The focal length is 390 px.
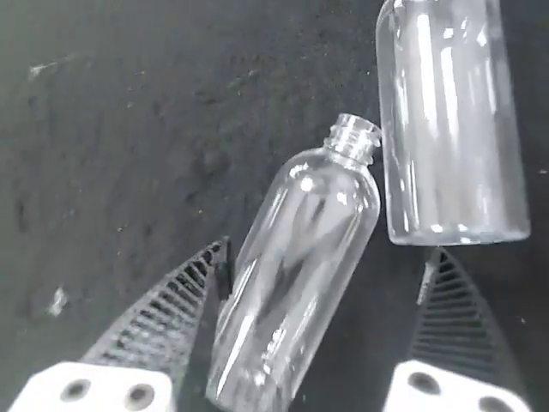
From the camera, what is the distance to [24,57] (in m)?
0.268

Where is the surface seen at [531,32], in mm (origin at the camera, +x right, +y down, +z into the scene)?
(97, -63, 143)

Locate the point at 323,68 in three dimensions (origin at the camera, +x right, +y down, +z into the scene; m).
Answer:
(0.025, -0.061, 0.179)

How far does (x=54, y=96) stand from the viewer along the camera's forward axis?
0.251 m

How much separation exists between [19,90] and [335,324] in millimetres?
257

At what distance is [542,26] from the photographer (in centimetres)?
14.1

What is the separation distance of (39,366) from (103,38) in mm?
200

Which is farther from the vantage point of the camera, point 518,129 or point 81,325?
point 81,325

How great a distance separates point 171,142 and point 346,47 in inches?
3.96

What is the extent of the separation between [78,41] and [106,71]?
1.41 inches

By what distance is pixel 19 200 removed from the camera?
25.2cm

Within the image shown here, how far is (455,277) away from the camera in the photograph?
113 mm

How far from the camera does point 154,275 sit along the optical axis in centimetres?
20.3

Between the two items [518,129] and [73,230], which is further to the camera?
[73,230]

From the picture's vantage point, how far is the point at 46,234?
0.238 meters

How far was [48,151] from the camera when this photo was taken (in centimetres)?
24.7

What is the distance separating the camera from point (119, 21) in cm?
23.5

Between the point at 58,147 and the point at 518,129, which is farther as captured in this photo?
the point at 58,147

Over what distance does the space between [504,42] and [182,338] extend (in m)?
0.154

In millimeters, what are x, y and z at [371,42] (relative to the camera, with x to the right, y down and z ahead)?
(44, -70, 171)

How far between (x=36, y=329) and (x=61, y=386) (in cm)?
19.1
